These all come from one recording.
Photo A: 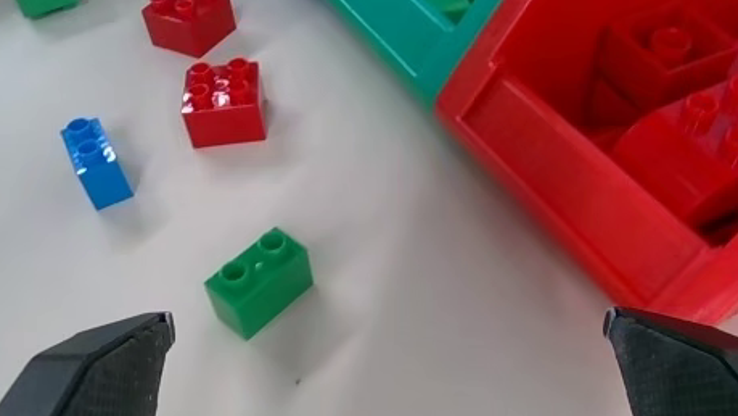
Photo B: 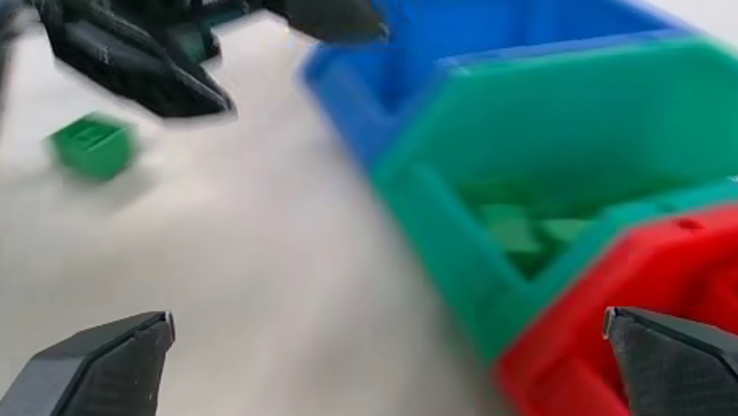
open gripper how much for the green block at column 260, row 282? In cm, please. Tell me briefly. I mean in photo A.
Just about 2.4 centimetres.
